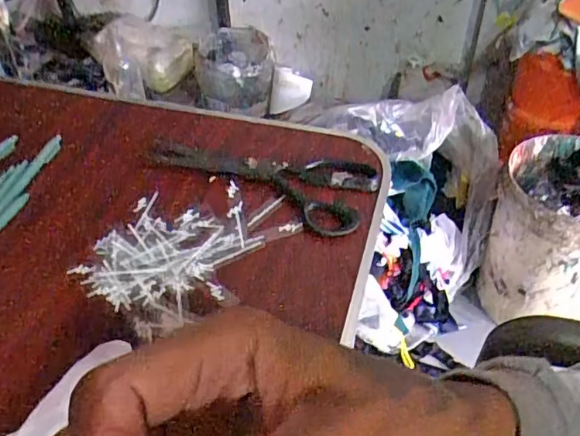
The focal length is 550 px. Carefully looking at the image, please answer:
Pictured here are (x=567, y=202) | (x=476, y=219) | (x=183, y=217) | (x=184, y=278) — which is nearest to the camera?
(x=184, y=278)

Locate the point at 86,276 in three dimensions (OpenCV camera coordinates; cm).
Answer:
(-17.5, 5.0, 48.7)

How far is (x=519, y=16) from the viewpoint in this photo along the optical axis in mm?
1074

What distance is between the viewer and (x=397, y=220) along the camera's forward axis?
111.8 cm

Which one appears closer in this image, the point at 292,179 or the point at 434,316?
the point at 292,179

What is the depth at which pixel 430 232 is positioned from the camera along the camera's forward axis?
114.6 centimetres

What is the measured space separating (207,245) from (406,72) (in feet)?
2.878

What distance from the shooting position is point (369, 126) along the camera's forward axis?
3.827ft

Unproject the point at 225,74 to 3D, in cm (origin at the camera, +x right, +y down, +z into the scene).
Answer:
(-17.2, -38.5, 149.7)

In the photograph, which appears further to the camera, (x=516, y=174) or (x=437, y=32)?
(x=437, y=32)

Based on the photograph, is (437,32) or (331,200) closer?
(331,200)

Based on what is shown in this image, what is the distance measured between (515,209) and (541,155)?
16.0 cm

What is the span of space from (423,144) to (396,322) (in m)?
0.385

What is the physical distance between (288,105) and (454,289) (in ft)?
2.336

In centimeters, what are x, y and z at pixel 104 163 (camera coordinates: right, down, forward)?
(-20.3, -6.0, 62.0)

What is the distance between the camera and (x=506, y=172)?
1071mm

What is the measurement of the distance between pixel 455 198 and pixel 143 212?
77.9 centimetres

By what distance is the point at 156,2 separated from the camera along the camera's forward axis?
6.468 ft

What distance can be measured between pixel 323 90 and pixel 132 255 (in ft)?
3.841

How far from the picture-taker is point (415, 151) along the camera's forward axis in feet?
3.452

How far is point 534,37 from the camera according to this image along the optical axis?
1.059 metres

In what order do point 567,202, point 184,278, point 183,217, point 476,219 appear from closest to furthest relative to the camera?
point 184,278 < point 183,217 < point 567,202 < point 476,219

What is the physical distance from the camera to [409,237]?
113.3 centimetres
